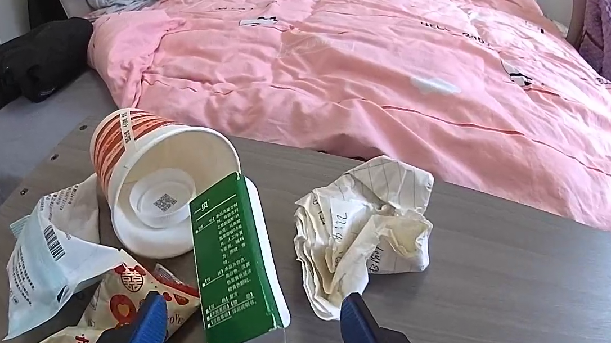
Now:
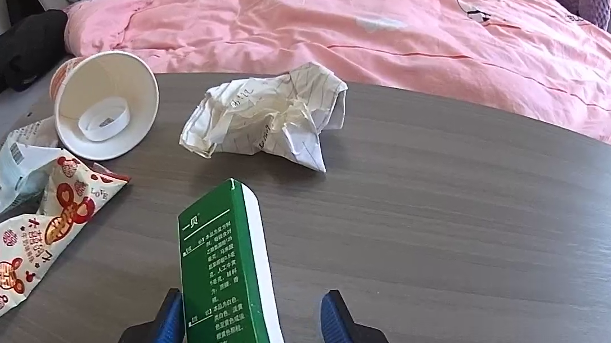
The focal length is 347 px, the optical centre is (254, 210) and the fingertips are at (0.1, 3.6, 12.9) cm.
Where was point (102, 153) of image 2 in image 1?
[163, 246]
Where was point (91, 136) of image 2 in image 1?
[147, 221]
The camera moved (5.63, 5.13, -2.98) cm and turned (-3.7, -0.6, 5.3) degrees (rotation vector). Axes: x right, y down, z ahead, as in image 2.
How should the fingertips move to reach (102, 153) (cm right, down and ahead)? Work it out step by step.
Same point in image 1: (163, 246)
Lens distortion: too large to triangulate
Estimated depth ≈ 21.3 cm
Right of the camera ≈ -10.2 cm
Down from the camera ≈ -3.8 cm
Offset = (right, down, depth) - fingertips = (-10.2, -3.8, 21.3) - (0.1, 3.6, 12.9) = (-10.3, -7.4, 8.4) cm
Would the fingertips close on that exact spot? no
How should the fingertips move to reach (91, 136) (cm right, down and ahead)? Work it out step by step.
Same point in image 1: (147, 221)
Lens distortion: too large to triangulate
Estimated depth ≈ 21.1 cm
Right of the camera ≈ -11.0 cm
Down from the camera ≈ -5.0 cm
Offset = (right, down, depth) - fingertips = (-11.0, -5.0, 21.1) - (0.1, 3.6, 12.9) = (-11.1, -8.6, 8.2) cm
Would the fingertips close on that exact spot? no
